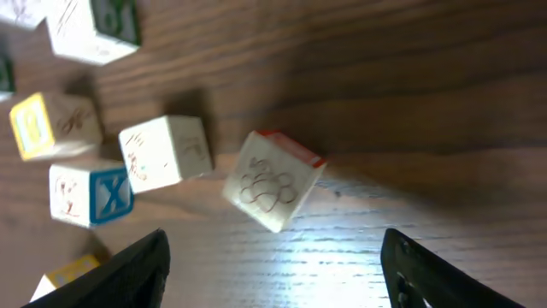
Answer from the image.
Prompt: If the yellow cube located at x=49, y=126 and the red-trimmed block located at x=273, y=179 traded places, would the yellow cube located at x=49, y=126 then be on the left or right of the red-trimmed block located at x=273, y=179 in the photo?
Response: right

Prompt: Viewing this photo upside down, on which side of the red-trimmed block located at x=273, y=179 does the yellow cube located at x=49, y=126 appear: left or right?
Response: right

